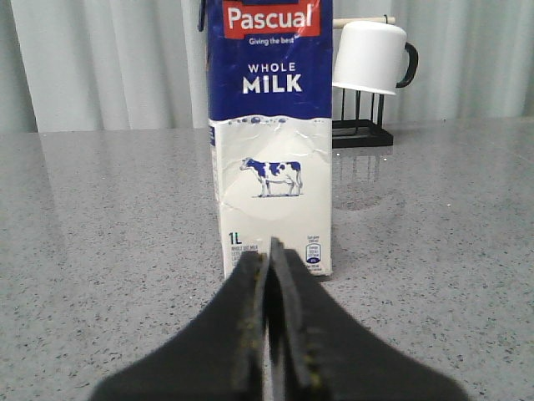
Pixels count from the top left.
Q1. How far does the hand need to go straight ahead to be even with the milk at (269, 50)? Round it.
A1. 15 cm

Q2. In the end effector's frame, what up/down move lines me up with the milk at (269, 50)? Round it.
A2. up by 6 cm

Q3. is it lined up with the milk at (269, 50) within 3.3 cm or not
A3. no

